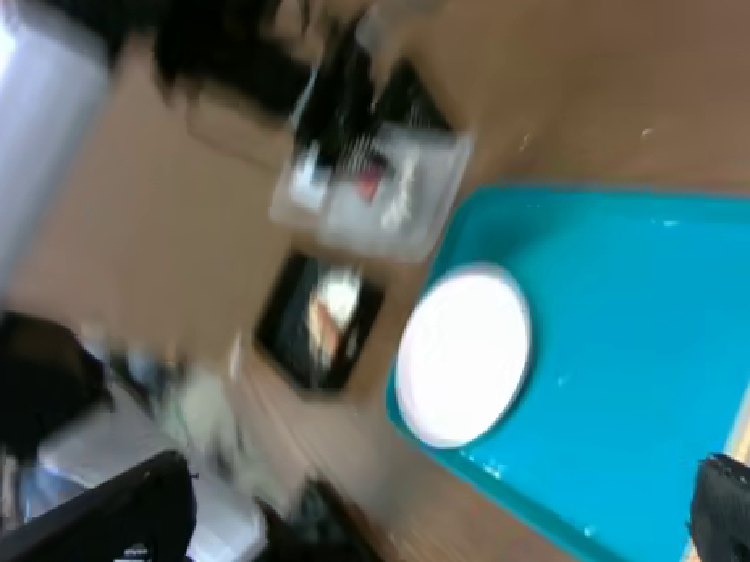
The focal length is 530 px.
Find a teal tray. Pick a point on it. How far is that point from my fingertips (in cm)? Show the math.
Where the fingertips would meet: pixel (440, 481), depth ~ 9.5 cm
Teal tray: pixel (648, 272), depth ~ 46.2 cm
Forward = object depth - fingertip depth = 46.2 - 9.5 = 36.7 cm
Right of the fingertips ~ 18.3 cm
Down from the fingertips ~ -4.9 cm
Straight-line distance = sqrt(forward**2 + right**2 + down**2) = sqrt(36.7**2 + 18.3**2 + (-4.9)**2) = 41.3 cm
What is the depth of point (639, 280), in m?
0.466
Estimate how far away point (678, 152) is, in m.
0.486
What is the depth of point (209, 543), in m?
0.453
